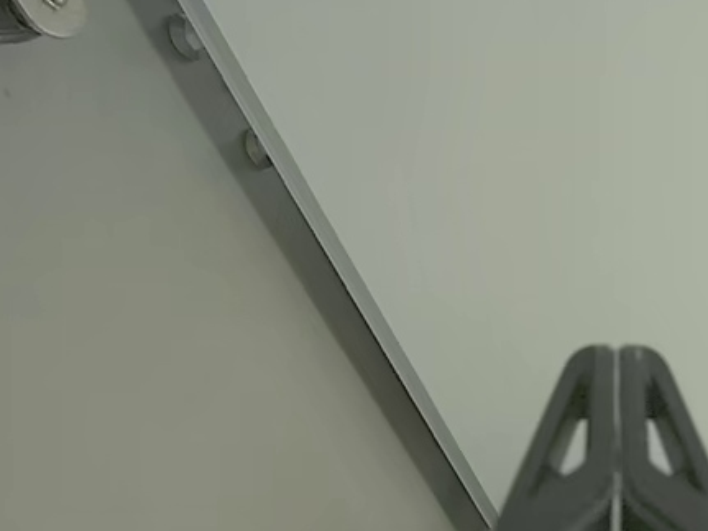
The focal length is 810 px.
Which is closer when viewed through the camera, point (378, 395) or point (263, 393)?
point (263, 393)

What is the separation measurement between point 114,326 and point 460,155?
0.945 ft

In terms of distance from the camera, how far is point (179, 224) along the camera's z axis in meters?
0.73

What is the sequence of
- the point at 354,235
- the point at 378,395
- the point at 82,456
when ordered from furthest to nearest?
the point at 378,395 > the point at 354,235 > the point at 82,456

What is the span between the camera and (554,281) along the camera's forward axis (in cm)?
68.4

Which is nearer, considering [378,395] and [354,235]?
[354,235]

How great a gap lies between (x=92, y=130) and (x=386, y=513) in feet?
1.54

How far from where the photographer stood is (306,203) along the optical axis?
74.3cm

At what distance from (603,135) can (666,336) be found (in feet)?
0.65

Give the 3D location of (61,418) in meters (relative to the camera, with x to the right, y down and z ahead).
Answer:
(-0.190, 0.104, 0.603)

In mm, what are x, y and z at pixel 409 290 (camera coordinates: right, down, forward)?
(53, 21, 754)

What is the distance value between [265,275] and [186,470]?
0.665 ft

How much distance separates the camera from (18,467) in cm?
57.1

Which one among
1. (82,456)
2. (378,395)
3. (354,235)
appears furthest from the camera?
(378,395)

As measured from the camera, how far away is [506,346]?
747 millimetres

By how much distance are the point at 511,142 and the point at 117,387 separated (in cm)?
34.4

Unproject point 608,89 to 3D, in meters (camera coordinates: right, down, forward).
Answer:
(0.185, -0.132, 0.570)

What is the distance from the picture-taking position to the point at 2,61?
627mm

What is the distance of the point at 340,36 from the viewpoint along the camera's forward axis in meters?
0.64

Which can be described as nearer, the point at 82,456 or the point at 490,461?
the point at 82,456

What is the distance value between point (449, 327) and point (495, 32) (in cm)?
29.0

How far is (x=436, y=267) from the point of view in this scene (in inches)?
28.60

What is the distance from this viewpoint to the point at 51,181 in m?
0.64
